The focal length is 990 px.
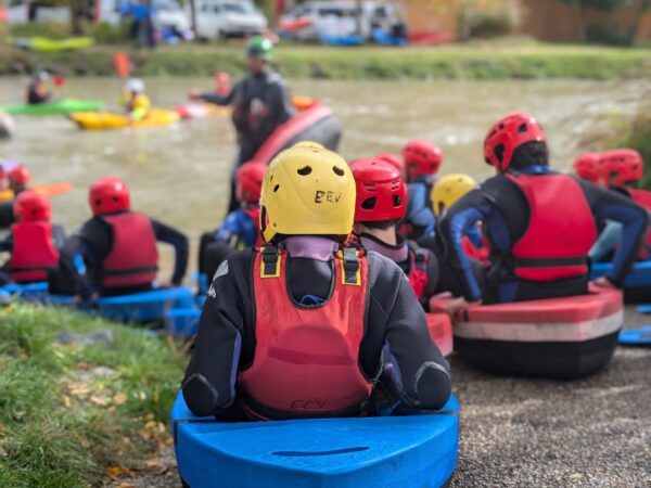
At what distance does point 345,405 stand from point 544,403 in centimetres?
178

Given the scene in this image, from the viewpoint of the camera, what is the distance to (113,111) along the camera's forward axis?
78.0 ft

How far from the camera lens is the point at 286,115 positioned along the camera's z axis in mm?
9008

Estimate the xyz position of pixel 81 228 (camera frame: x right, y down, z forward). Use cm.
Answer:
(-175, -11, 709)

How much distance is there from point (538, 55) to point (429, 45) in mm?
7021

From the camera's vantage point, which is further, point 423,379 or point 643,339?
point 643,339

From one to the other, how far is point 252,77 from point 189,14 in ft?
107

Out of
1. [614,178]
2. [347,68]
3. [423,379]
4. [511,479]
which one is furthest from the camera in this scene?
[347,68]

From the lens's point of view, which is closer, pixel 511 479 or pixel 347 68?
pixel 511 479

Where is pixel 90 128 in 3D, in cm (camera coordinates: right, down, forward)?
(-490, -241, 2058)

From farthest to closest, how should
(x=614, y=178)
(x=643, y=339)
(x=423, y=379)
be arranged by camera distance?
1. (x=614, y=178)
2. (x=643, y=339)
3. (x=423, y=379)

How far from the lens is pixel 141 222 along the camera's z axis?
23.4 feet

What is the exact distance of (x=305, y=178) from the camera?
3.15 metres

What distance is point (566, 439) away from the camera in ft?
13.5

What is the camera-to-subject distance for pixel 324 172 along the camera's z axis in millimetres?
3164

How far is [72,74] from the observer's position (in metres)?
30.4

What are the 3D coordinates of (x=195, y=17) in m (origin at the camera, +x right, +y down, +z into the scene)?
(-4.98, -8.69, 37.91)

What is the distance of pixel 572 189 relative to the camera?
16.6ft

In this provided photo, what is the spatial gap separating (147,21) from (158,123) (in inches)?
535

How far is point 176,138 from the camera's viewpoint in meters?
20.2

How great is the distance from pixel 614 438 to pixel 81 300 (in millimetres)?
4321

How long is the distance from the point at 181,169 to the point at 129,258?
378 inches

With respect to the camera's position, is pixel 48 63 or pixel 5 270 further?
pixel 48 63
